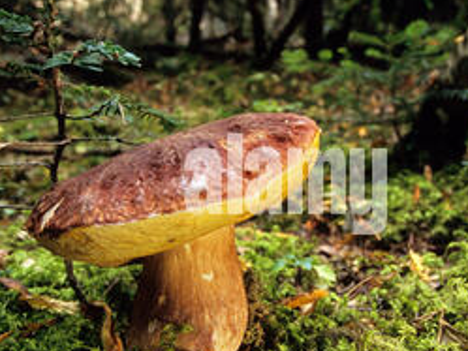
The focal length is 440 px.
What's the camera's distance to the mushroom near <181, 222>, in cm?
About 16.6 centimetres.
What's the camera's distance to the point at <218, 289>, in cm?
About 22.2 centimetres.
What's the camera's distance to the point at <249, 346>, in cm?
About 22.4 centimetres.
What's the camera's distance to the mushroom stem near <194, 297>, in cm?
About 21.8 centimetres.
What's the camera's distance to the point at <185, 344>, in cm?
About 20.9 centimetres.
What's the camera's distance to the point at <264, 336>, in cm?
About 23.4 centimetres.
